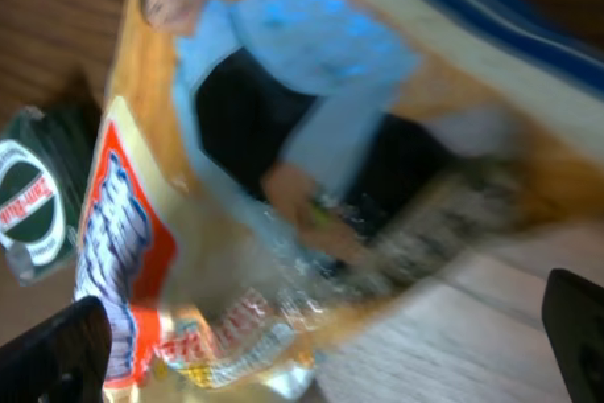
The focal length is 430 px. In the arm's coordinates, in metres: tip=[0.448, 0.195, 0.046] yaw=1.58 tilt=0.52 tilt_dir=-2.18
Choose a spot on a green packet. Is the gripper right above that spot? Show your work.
Green packet: at (32, 169)
Where the gripper would land: (310, 320)
Gap right in the image: about -0.141 m
Gap up in the image: about 0.019 m
Image right, in the arm's axes = (cos(yaw), sin(yaw)) = (cos(1.58), sin(1.58)) = (-0.009, 1.000)
Image up, in the arm's axes = (-sin(yaw), cos(yaw)) = (-1.000, -0.009)
Move = gap right * image right + gap up * image up = -0.141 * (-0.009, 1.000) + 0.019 * (-1.000, -0.009) = (-0.018, -0.141) m
Goal = tip + move = (0.448, 0.195) + (-0.018, -0.141) = (0.430, 0.054) m
Distance to move = sqrt((-0.018)^2 + (-0.141)^2) = 0.142 m
Lined up (within 0.02 m)? 0.142 >= 0.02, so no
